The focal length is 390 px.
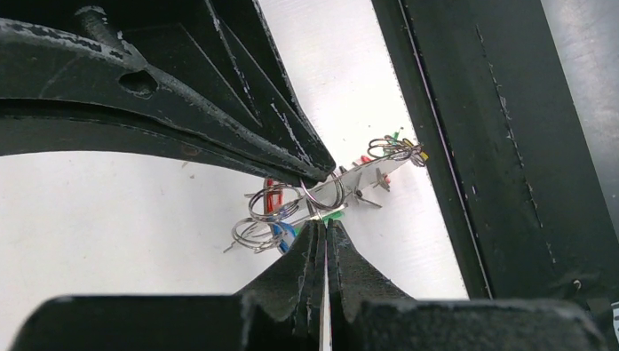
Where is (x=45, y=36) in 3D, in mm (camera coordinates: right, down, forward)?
(-57, -30, 86)

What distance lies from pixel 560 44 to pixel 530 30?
0.033 metres

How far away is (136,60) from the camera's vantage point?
10.2cm

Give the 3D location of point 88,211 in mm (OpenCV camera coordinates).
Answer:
(-238, 39, 426)

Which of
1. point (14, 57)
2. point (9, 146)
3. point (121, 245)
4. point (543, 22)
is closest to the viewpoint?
point (14, 57)

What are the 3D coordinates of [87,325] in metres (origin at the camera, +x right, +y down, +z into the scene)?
(-0.019, 0.013, 0.033)

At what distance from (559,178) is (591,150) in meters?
0.042

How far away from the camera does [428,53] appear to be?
0.387 m

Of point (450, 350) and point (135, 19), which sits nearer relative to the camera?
point (450, 350)

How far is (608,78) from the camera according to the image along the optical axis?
1.189 ft

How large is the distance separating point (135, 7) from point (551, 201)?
38.7 centimetres

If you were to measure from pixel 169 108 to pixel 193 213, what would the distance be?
312mm

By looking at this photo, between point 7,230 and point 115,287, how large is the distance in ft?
0.461

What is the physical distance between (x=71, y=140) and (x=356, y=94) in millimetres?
309

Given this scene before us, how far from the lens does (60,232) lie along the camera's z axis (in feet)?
1.410

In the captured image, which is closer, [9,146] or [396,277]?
[9,146]

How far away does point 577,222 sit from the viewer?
0.358 meters

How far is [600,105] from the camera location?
0.362m

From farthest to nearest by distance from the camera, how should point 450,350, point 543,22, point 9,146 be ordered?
point 543,22
point 9,146
point 450,350

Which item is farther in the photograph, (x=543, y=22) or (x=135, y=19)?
(x=543, y=22)

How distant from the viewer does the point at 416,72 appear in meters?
0.391

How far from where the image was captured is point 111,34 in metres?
0.102

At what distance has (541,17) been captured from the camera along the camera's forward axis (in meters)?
0.372
